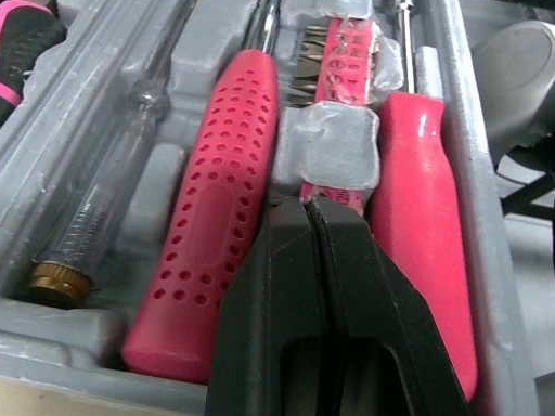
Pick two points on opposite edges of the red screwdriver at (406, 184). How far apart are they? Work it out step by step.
Actual span ~ 2.0 cm
Edges: (377, 188), (453, 179)
Apparent span = sqrt((453 - 377)**2 + (188 - 179)**2) = 77 px
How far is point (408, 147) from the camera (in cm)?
11.6
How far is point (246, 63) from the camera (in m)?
0.129
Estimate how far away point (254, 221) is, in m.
0.102
